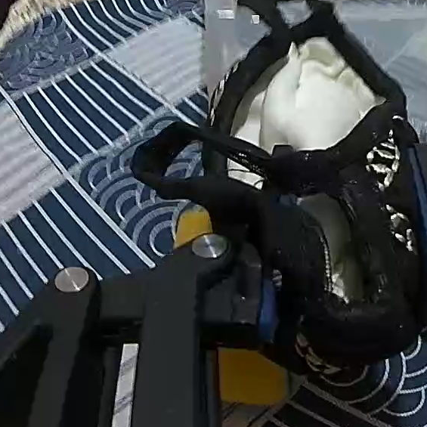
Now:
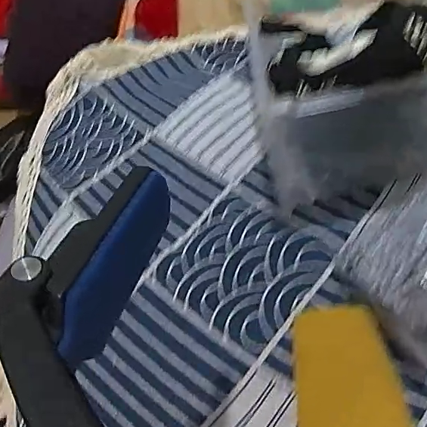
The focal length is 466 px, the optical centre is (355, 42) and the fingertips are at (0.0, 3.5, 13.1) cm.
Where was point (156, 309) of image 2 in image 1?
[70, 205]
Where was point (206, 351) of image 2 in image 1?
[111, 250]
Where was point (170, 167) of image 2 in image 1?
[114, 83]
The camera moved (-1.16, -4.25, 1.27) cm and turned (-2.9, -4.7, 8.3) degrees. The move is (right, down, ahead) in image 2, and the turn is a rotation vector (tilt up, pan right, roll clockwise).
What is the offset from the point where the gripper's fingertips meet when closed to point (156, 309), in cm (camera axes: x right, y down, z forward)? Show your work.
In image 1: (70, 205)
Lens distortion: too large to triangulate
Depth: about 18.0 cm
Right of the camera: about -9.4 cm
Down from the camera: about 12.7 cm
Offset = (right, down, depth) - fingertips = (-9.4, 12.7, 18.0) - (0.0, 3.5, 13.1) = (-9.4, 9.2, 4.9) cm
Between the fingers? no
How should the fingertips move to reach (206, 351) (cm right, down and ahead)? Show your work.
In image 1: (111, 250)
Lens distortion: too large to triangulate
Depth: about 16.5 cm
Right of the camera: about -6.6 cm
Down from the camera: about 13.7 cm
Offset = (right, down, depth) - fingertips = (-6.6, 13.7, 16.5) - (0.0, 3.5, 13.1) = (-6.6, 10.2, 3.4) cm
Between the fingers? no
